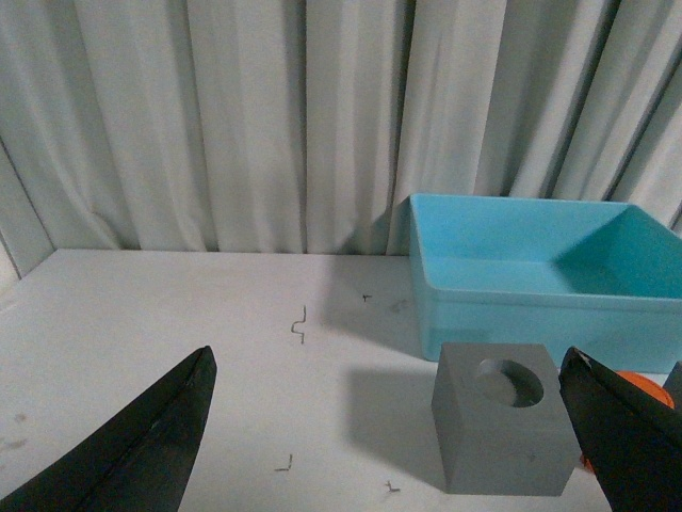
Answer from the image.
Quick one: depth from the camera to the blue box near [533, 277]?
61.0 centimeters.

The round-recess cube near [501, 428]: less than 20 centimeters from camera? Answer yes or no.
No.

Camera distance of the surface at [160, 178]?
57.6 centimeters.

